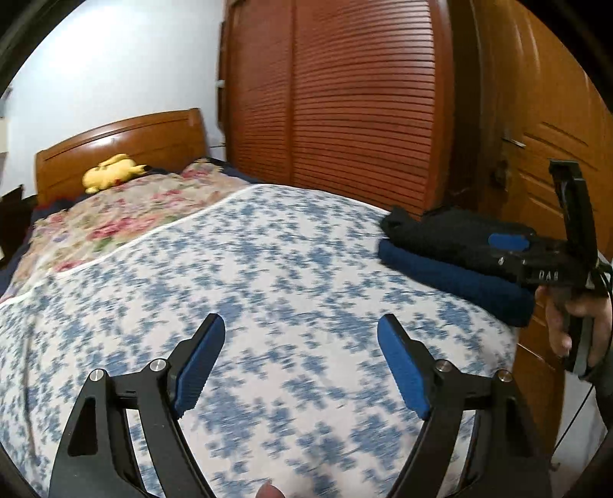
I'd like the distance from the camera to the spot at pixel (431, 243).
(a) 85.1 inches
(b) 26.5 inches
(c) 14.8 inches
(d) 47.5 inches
c
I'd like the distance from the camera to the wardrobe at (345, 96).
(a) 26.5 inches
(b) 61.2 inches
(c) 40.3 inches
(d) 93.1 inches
a
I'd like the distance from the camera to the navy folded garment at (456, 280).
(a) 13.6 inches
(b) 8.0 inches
a
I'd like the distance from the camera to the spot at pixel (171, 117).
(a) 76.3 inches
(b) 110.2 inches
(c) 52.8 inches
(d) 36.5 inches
c
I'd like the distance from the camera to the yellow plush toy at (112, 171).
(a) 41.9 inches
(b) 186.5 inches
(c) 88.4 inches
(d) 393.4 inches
a
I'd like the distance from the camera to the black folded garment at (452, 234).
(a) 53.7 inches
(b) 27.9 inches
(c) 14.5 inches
c
